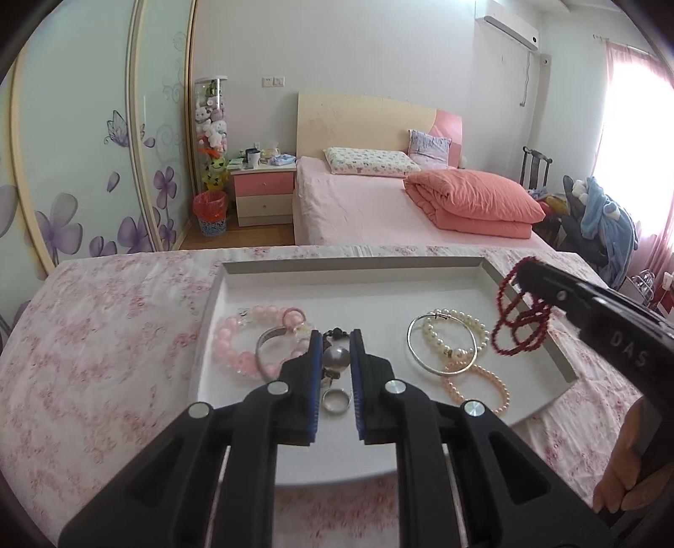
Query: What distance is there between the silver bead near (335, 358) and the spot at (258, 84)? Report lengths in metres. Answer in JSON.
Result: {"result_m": 2.13}
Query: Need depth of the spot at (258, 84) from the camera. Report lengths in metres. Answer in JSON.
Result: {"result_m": 1.51}
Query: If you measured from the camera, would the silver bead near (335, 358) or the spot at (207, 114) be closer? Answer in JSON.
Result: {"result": "silver bead near (335, 358)"}
